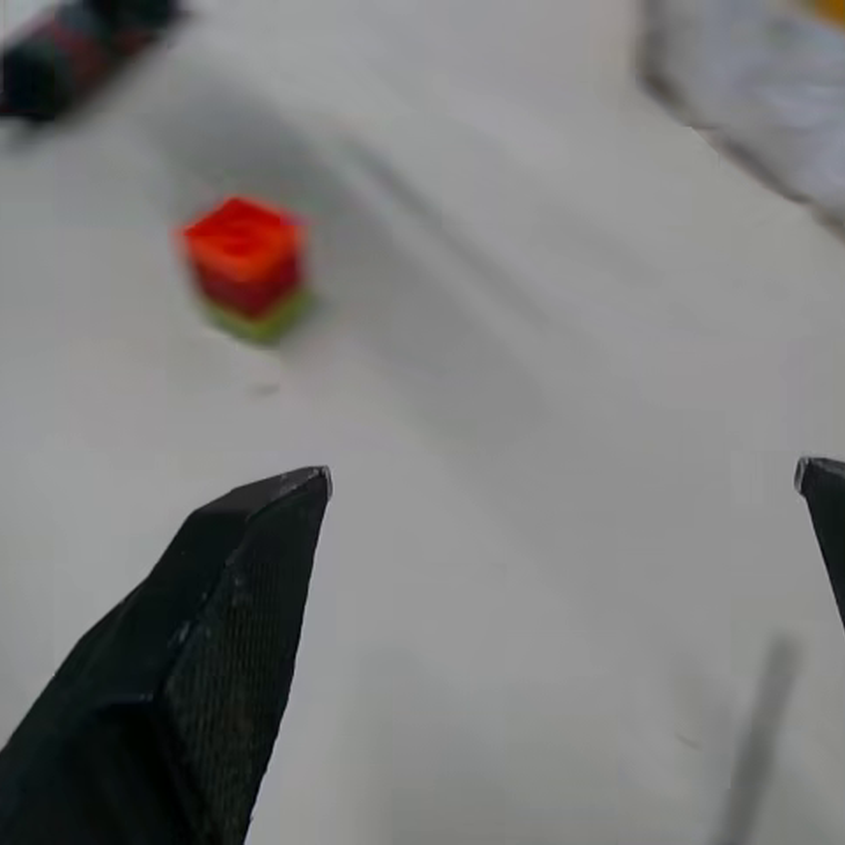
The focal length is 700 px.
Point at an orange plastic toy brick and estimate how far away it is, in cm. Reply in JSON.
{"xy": [245, 247], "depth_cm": 24.1}
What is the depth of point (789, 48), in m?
0.333
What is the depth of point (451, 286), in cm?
29.2
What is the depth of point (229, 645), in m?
0.067
